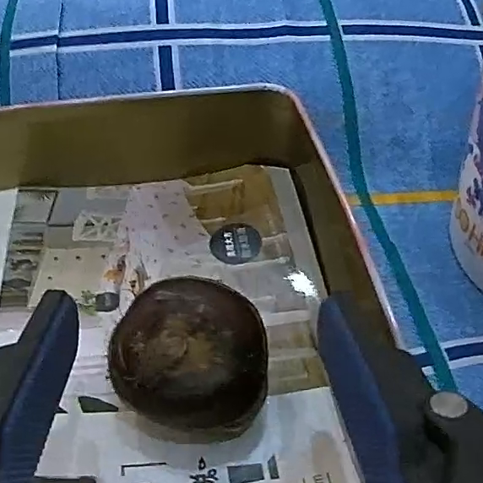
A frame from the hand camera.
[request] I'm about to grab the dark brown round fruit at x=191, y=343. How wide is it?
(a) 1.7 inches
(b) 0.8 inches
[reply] (a) 1.7 inches
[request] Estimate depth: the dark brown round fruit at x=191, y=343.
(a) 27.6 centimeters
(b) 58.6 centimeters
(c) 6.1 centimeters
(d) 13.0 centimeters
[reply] (d) 13.0 centimeters
